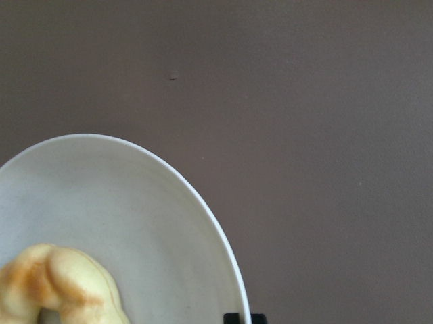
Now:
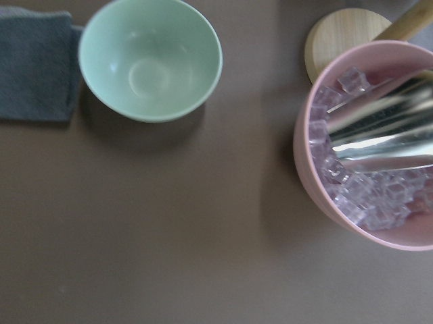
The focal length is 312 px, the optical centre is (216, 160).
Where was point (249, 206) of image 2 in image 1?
out of view
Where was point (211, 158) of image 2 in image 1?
out of view
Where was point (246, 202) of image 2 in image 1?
out of view
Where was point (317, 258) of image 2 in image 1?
out of view
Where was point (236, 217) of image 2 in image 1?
out of view
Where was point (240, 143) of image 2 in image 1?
out of view
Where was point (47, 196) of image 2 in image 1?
out of view
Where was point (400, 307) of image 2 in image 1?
out of view
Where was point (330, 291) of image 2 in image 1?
out of view
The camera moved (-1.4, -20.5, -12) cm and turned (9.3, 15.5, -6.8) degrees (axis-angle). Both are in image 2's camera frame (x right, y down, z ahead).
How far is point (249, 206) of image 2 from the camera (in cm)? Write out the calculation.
Match in image 1: out of view, so can't triangulate
Depth ≈ 32.5 cm
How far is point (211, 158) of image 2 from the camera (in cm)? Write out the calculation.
Match in image 1: out of view, so can't triangulate
Depth ≈ 33.4 cm
